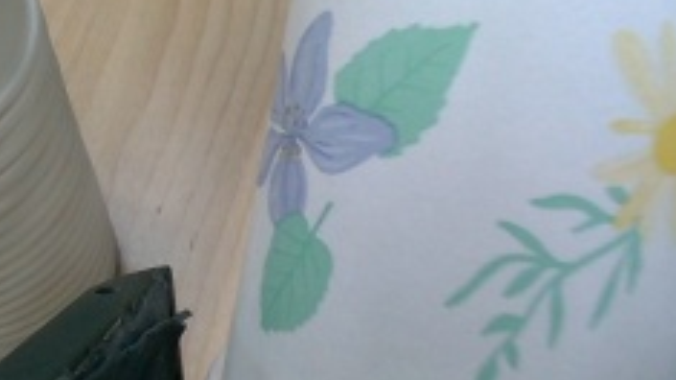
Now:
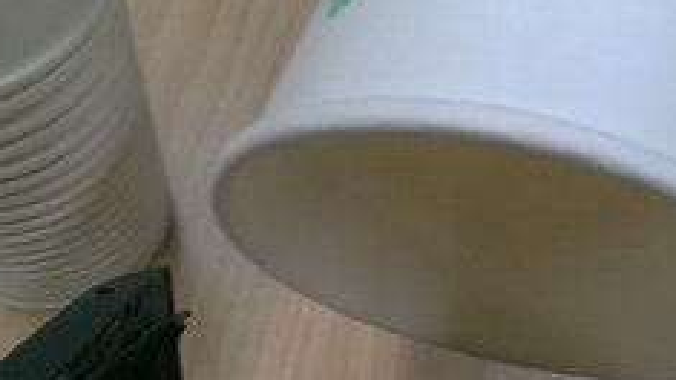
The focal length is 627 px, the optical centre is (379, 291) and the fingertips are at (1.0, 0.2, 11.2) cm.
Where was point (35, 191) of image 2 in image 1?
out of view
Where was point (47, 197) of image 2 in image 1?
out of view
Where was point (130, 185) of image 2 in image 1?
[72, 238]
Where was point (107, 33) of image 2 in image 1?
[38, 90]
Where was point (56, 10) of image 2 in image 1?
out of view
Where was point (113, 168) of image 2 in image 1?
[53, 222]
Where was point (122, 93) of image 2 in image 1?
[58, 147]
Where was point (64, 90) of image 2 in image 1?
out of view
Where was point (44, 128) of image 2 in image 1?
out of view
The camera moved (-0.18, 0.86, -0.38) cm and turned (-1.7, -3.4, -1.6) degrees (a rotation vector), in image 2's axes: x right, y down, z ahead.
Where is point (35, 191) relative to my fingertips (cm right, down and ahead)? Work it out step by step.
Match in image 1: out of view, so can't triangulate
Depth ≈ 14.2 cm
Right of the camera = (x − centre x) × depth ÷ focal length = (35 − 379) × 14.2 ÷ 627 = -7.8 cm
Down from the camera = (y − centre y) × depth ÷ focal length = (191 − 291) × 14.2 ÷ 627 = -2.3 cm
From the fingertips = (right, down, depth) − fingertips = (-7.8, -2.3, 14.2) − (1.0, 0.2, 11.2) = (-8.8, -2.5, 3.0) cm
Between the fingers? no
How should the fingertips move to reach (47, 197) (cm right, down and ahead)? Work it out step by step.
Match in image 1: out of view, so can't triangulate
Depth ≈ 14.5 cm
Right of the camera = (x − centre x) × depth ÷ focal length = (47 − 379) × 14.5 ÷ 627 = -7.7 cm
Down from the camera = (y − centre y) × depth ÷ focal length = (197 − 291) × 14.5 ÷ 627 = -2.2 cm
From the fingertips = (right, down, depth) − fingertips = (-7.7, -2.2, 14.5) − (1.0, 0.2, 11.2) = (-8.7, -2.4, 3.3) cm
Between the fingers? no
